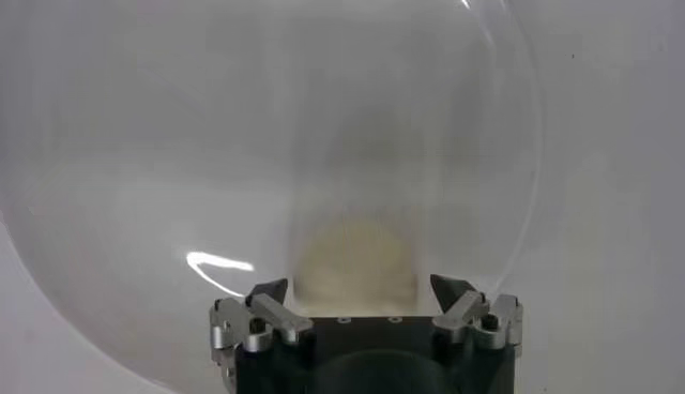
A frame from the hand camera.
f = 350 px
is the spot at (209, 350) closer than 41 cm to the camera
yes

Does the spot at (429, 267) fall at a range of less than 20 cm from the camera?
no

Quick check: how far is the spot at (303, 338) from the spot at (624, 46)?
Just about 28.8 cm.

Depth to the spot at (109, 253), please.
21.4 cm or so.

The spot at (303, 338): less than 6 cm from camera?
no

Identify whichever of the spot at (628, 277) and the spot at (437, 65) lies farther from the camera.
The spot at (628, 277) sits farther back.

